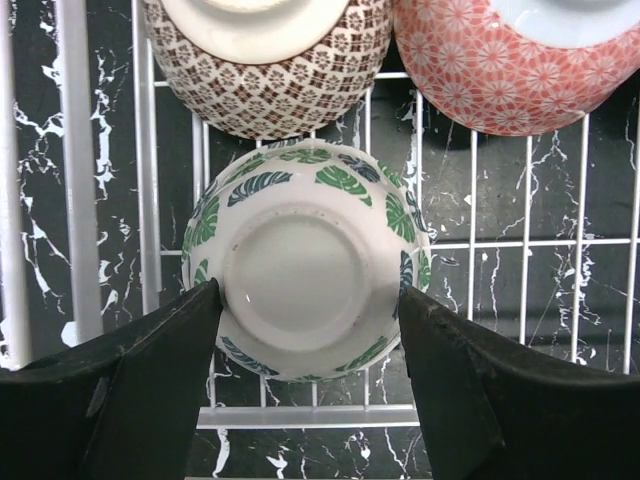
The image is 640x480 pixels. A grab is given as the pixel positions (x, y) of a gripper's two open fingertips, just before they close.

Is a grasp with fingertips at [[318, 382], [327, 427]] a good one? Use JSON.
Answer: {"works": true}

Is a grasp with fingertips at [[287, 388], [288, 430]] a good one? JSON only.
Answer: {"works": true}

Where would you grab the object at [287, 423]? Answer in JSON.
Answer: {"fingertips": [[333, 374], [342, 428]]}

